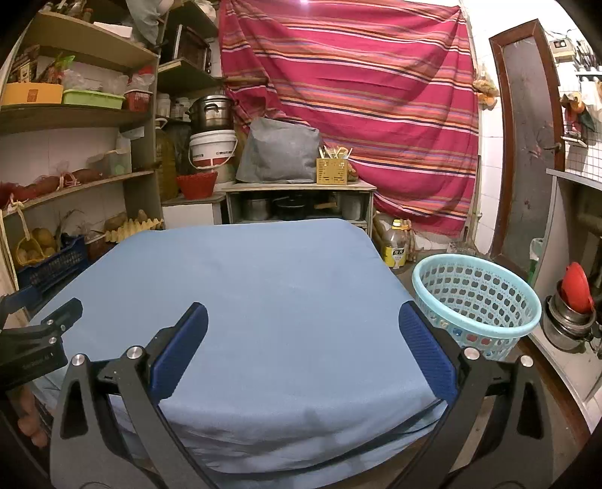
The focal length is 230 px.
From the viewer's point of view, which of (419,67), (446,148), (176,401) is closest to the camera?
(176,401)

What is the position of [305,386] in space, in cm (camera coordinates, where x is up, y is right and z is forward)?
(-14.4, 0.4, 19.4)

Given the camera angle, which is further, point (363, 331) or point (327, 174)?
point (327, 174)

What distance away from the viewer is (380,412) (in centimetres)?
16.6

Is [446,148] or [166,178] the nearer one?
[166,178]

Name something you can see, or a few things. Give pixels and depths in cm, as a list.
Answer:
- light-blue plastic basket (476, 297): 38.2 cm
- low cabinet (297, 199): 126.4 cm
- red striped curtain (376, 94): 123.3 cm

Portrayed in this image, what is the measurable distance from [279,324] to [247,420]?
138 millimetres

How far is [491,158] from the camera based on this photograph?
1.291 m

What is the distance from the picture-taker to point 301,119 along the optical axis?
1359mm

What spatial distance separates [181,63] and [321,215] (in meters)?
1.150

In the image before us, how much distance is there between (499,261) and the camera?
4.364ft

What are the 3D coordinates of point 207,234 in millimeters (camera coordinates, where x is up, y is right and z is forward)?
(14, -262, 612)

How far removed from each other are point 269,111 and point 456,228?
1.629 meters

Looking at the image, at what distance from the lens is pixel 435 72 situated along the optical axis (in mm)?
1130

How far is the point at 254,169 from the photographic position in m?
1.294

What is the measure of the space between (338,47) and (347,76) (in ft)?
0.765

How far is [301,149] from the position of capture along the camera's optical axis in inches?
44.71

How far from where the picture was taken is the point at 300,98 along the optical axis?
51.54 inches
